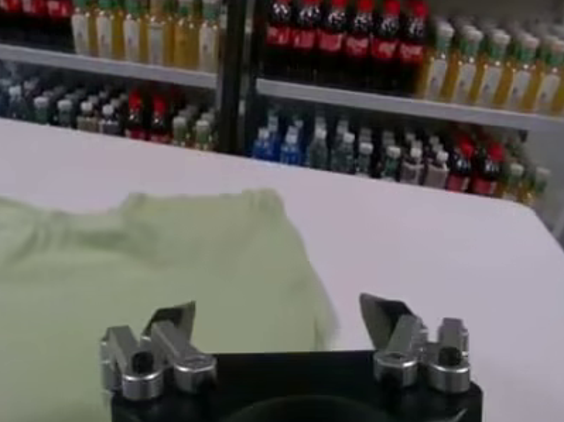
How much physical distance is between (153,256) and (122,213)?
0.069m

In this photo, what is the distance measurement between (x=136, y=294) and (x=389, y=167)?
1082 mm

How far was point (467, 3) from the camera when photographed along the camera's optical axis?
1.456 m

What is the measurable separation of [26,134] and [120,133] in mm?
831

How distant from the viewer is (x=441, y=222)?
21.39 inches

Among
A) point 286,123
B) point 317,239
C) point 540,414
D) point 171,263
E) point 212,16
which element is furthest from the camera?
point 286,123

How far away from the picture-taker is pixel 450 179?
4.439ft

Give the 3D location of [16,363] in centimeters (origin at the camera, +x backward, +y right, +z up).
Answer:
(-30.0, -17.4, -10.0)

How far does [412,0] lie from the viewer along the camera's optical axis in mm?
1290

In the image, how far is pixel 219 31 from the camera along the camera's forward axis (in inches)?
49.51

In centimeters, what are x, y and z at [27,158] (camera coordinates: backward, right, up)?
(-55.0, -30.5, 6.3)

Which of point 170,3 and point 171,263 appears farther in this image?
point 170,3

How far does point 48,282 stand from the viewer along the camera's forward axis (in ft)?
1.217

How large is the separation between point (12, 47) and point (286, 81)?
778mm

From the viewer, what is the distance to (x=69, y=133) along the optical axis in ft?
2.044

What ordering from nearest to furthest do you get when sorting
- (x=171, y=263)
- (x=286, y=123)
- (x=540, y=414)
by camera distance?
(x=540, y=414) → (x=171, y=263) → (x=286, y=123)

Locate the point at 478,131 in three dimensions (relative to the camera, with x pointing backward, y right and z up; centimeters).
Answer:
(-144.7, 60.1, 24.3)

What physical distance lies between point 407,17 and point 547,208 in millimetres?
702

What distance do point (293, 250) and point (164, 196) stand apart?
0.529 feet

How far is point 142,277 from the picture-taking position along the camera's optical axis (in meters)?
0.394

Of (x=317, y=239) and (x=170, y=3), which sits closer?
(x=317, y=239)

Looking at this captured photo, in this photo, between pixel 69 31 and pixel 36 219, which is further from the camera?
pixel 69 31

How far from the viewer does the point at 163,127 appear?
4.503ft
